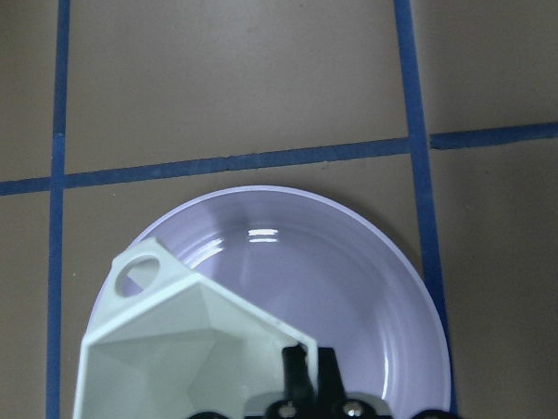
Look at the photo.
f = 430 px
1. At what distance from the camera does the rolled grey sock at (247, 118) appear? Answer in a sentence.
There isn't a rolled grey sock in this view.
2. How much distance lies between the plate at (352, 268) and pixel (63, 19), point to point? Answer in a sentence.
In the real scene, the plate at (352, 268) and pixel (63, 19) are separated by 27 centimetres, point to point.
